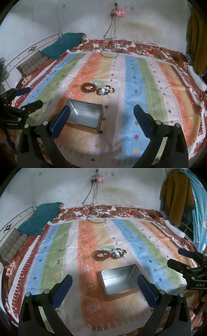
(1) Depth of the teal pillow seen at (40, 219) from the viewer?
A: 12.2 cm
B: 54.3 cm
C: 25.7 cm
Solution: B: 54.3 cm
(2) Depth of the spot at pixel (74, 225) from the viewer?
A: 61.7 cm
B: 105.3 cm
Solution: A: 61.7 cm
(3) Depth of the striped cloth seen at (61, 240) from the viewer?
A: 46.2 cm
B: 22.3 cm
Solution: A: 46.2 cm
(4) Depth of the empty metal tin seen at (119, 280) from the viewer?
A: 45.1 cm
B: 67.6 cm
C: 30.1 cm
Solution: C: 30.1 cm
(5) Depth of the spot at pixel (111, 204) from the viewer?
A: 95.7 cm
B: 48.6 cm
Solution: A: 95.7 cm
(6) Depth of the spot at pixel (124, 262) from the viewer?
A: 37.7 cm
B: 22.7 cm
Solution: A: 37.7 cm
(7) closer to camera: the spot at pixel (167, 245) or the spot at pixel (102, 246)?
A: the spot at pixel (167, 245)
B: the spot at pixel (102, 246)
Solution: B: the spot at pixel (102, 246)
